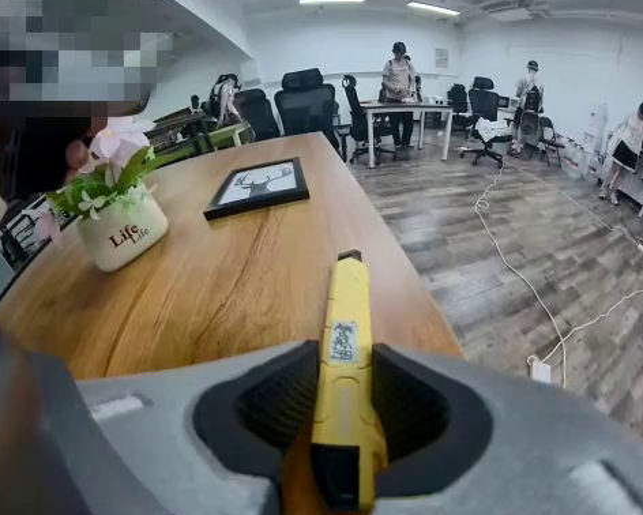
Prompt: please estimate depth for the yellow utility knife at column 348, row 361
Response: Around 11.0 cm.

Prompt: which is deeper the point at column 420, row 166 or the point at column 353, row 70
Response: The point at column 353, row 70.

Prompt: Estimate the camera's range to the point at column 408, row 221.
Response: Around 151.5 cm.

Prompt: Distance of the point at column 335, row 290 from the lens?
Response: Around 14.4 cm.

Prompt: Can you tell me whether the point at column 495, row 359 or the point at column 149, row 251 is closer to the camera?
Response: The point at column 149, row 251.

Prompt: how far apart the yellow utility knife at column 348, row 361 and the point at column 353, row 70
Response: Around 580.0 cm.

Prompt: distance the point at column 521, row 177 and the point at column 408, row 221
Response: Around 205.4 cm.

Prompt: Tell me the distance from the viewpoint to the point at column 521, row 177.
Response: Around 185.2 cm.

